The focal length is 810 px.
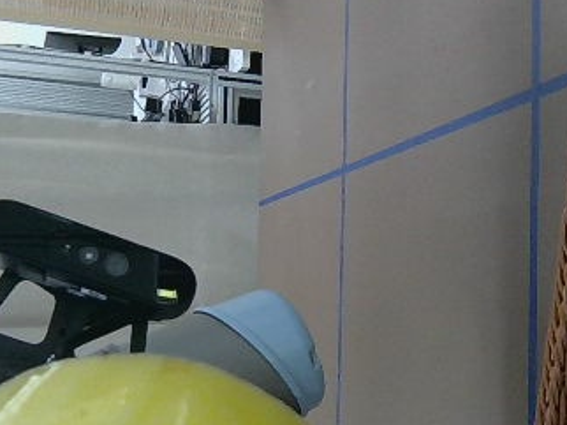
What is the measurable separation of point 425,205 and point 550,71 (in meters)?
0.217

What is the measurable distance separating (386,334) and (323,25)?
1.516 ft

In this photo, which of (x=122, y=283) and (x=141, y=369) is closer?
(x=141, y=369)

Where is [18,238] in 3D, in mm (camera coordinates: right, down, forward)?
(-100, 10, 308)

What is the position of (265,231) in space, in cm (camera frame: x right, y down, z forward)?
(-3.0, 3.2, 134.2)

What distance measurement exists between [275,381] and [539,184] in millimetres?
314

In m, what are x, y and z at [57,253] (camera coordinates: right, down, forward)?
(-0.086, 0.016, 0.311)

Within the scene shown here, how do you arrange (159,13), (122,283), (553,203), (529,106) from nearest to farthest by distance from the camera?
(122,283) → (553,203) → (529,106) → (159,13)

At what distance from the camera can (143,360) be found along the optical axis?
15.5cm

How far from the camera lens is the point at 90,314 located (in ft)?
1.081

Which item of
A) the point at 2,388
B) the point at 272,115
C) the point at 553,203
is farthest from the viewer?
the point at 272,115

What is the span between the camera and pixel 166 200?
1.916 metres

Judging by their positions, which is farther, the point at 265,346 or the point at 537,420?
the point at 537,420

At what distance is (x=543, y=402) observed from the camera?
472 millimetres

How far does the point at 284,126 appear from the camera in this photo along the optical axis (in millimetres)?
1273

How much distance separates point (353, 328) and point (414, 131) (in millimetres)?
256

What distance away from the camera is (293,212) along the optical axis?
3.935 feet

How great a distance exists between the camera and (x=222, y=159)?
1971mm

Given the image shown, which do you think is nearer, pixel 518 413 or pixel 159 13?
pixel 518 413

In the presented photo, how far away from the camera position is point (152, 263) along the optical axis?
32.2 centimetres

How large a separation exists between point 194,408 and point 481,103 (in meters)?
0.610

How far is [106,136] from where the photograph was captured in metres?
1.900

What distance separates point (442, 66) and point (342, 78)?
0.274m
